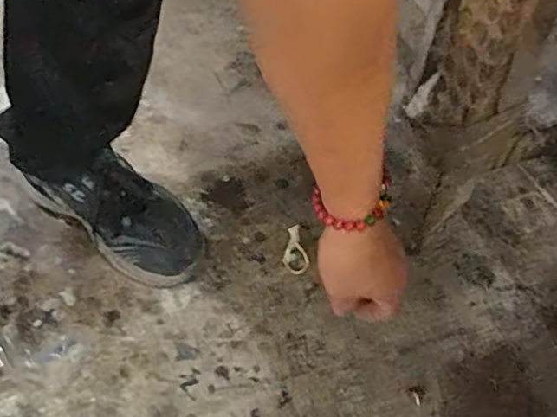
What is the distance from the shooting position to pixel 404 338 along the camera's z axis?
0.598m

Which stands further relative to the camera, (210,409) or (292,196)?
(292,196)

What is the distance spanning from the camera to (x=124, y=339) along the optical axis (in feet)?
1.908

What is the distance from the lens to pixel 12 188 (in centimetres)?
68.8

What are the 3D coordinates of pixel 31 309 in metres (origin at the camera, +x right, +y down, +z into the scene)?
(-0.266, 0.109, 0.596)

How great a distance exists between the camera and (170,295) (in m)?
0.618

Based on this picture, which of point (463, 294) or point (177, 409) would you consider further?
point (463, 294)

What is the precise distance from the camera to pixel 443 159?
21.98 inches

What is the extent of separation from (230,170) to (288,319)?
8.90 inches

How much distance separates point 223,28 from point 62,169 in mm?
434

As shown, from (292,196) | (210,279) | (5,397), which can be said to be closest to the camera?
(5,397)

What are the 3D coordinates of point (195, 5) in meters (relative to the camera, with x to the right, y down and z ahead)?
(-0.144, -0.344, 0.966)

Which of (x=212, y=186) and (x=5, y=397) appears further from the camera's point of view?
(x=212, y=186)

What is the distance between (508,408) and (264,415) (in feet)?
0.775

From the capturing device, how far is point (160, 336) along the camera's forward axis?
58.7cm

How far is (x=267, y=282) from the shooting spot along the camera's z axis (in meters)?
0.638

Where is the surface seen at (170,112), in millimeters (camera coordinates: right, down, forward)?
(-155, -136, 802)

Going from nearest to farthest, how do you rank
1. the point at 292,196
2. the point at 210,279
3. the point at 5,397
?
the point at 5,397, the point at 210,279, the point at 292,196

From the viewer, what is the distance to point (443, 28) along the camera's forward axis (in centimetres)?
49.6

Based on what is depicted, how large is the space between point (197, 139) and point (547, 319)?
475mm

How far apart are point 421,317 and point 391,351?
0.055 m

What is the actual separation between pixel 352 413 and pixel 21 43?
461 mm

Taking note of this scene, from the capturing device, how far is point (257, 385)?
0.563 metres
